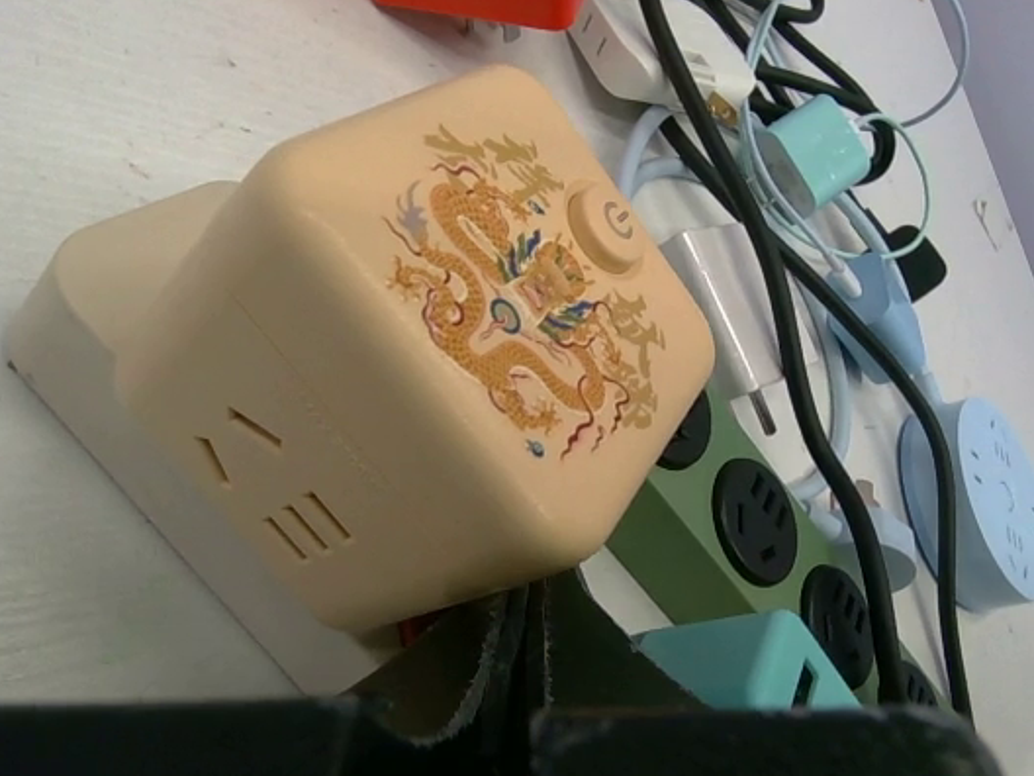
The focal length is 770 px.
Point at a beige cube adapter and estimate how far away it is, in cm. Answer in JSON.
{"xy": [418, 353], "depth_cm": 8.2}
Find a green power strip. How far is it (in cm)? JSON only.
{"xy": [713, 535], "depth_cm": 20.4}
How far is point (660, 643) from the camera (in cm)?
14.7
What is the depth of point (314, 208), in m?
0.078
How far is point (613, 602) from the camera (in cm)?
21.0
